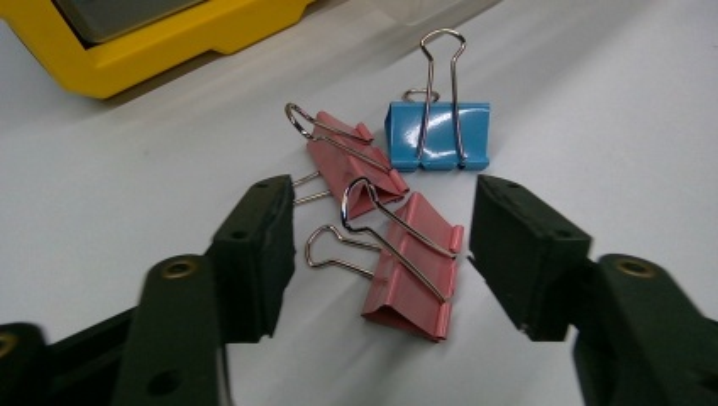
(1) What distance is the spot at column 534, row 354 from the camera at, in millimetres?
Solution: About 117 millimetres from the camera.
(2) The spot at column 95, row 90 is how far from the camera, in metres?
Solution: It's roughly 0.167 metres from the lens.
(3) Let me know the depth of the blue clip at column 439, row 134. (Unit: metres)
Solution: The camera is 0.152 metres from the blue clip at column 439, row 134.
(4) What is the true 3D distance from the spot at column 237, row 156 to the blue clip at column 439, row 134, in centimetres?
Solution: Straight line: 8.8 centimetres.
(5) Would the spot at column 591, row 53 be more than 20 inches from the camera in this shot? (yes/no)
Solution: no
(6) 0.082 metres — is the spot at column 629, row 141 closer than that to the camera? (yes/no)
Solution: no
